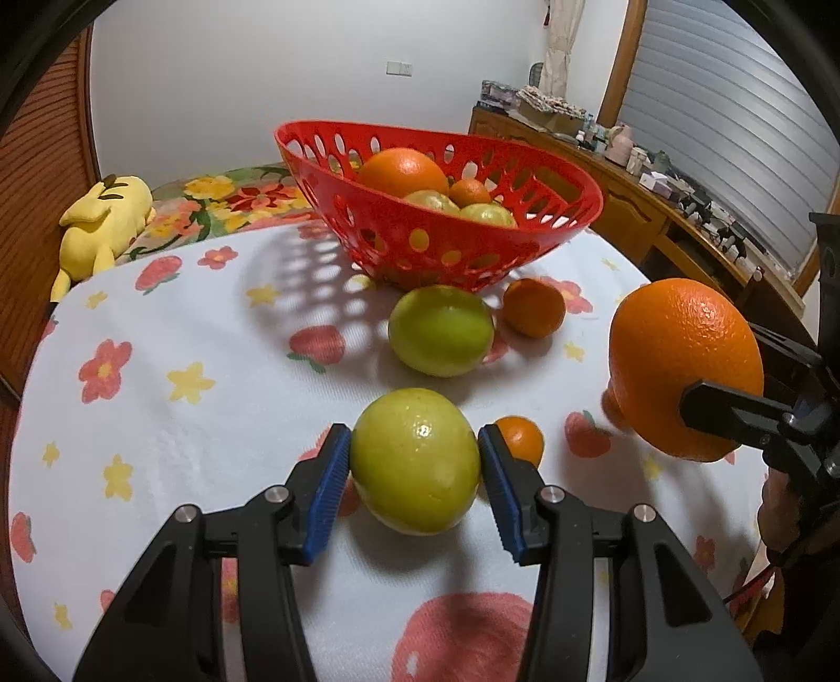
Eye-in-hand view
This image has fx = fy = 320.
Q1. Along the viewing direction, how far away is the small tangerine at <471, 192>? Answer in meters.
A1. 0.263 meters

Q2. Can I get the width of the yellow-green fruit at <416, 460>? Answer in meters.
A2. 0.046 meters

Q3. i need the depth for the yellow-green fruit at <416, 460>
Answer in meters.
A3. 0.098 meters

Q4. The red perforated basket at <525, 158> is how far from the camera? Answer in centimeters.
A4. 26.8 centimeters

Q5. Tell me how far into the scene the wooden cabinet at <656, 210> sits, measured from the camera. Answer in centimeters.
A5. 97.7 centimeters

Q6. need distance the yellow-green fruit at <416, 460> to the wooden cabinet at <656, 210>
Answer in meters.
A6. 1.458 meters

